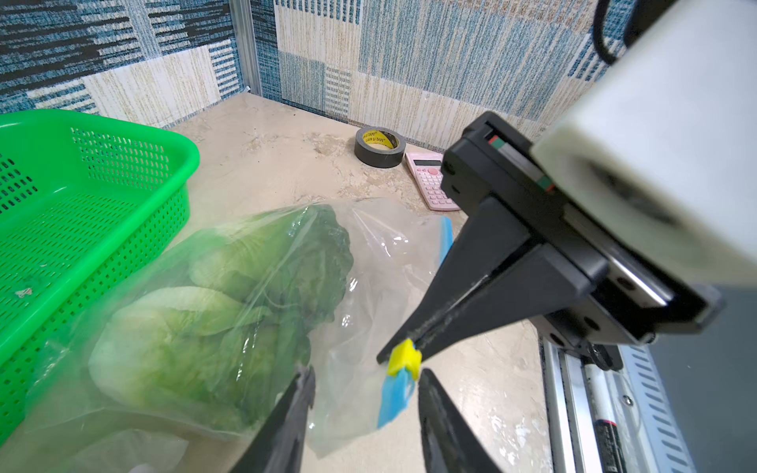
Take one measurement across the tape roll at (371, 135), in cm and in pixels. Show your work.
True span ~ 9.9 cm
Edge pixels: (355, 141), (403, 153)
Span in pixels = sqrt((403 - 355)**2 + (153 - 141)**2) = 49 px
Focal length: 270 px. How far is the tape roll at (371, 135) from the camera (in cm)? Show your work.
Depth = focal length * true span / span in pixels = 270 * 9.9 / 49 = 54.6 cm
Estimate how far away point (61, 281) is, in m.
0.195
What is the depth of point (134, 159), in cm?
36.4
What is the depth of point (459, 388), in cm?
27.9
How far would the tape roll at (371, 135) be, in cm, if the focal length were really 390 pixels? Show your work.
Depth = focal length * true span / span in pixels = 390 * 9.9 / 49 = 78.8 cm
